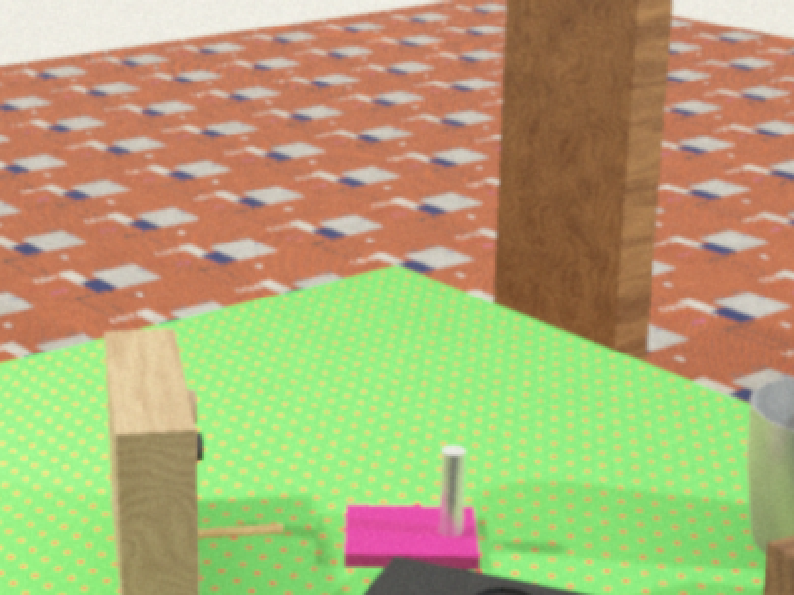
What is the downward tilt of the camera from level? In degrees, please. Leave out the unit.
19
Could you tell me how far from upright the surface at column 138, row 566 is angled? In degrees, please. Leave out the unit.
0
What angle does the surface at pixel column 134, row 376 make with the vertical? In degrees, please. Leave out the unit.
90
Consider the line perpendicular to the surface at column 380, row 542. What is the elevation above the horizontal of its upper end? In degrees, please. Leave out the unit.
90
